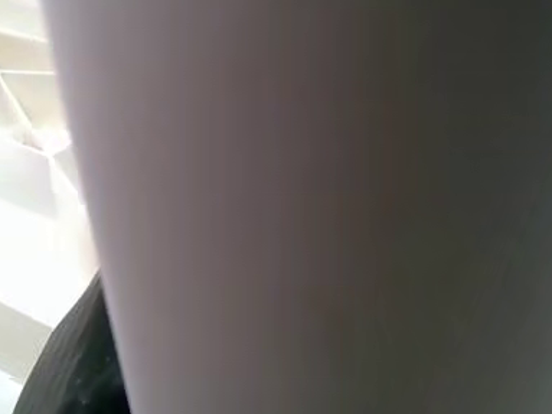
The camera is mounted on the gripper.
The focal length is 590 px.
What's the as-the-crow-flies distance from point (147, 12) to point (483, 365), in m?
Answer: 0.041
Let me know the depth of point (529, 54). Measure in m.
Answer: 0.039
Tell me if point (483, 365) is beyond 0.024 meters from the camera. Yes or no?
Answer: yes
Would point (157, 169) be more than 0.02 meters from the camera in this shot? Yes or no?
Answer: yes
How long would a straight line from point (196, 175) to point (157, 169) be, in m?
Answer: 0.004
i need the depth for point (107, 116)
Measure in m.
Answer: 0.051
